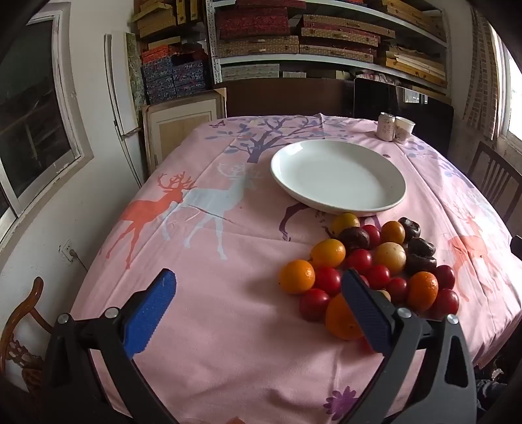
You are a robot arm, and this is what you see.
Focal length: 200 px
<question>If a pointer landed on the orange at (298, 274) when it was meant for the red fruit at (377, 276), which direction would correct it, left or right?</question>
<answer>right</answer>
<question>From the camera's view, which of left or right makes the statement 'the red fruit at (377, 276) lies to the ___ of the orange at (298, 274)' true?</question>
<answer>right</answer>
